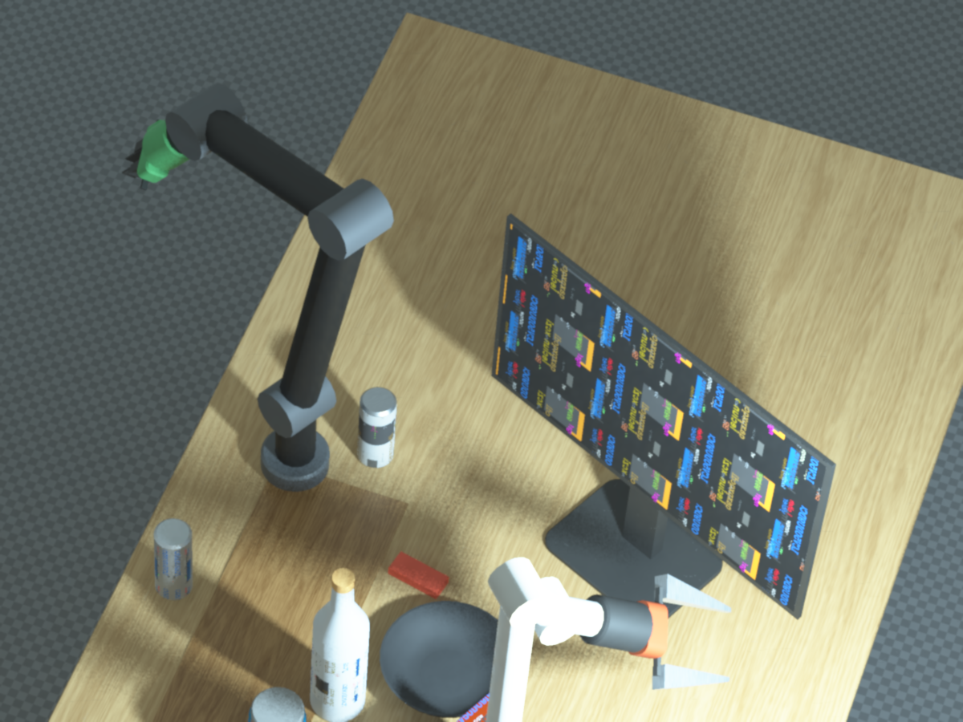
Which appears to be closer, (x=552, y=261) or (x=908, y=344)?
(x=552, y=261)

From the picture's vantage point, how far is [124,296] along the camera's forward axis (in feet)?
21.955

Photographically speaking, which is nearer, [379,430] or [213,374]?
[379,430]

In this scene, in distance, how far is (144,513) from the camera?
640.3 centimetres

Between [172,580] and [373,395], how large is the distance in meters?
0.396

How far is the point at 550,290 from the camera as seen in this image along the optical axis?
16.429 feet

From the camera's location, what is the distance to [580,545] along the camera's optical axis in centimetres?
526.6

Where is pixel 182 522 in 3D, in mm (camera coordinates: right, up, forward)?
(-415, -224, 5100)

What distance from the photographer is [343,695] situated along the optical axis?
5.019 metres

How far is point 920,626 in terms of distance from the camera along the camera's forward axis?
20.838 feet

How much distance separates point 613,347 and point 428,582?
1.561 ft

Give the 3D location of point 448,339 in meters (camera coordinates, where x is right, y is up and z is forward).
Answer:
(-0.050, 0.032, 5.492)

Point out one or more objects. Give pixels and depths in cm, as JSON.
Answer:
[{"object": "can", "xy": [173, 558], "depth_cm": 509.4}, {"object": "monitor", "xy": [655, 440], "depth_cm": 503.7}]

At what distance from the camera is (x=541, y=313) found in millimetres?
5062

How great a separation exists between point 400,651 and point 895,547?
74.4 centimetres

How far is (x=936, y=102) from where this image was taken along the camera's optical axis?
279.28 inches

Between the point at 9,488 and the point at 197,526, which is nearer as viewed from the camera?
the point at 197,526

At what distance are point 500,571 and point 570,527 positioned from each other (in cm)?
82.1
